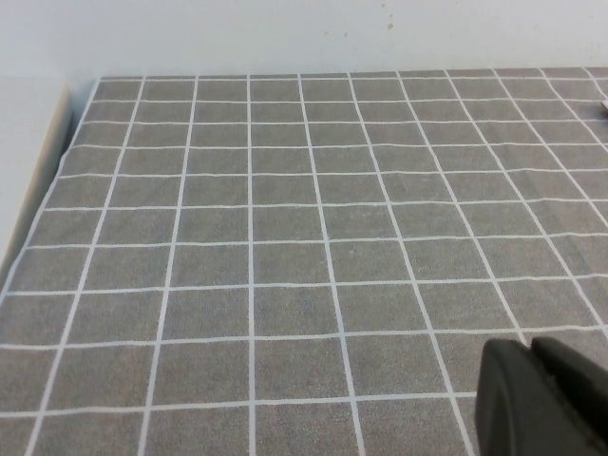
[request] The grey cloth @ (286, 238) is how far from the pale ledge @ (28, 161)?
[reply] 8.5 in
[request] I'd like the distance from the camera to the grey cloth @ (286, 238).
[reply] 15.0 in
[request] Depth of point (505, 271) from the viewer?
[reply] 14.3 in
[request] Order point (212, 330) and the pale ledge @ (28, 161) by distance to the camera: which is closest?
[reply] point (212, 330)
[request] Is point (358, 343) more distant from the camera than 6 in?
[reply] yes
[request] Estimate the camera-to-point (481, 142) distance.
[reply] 19.2 in
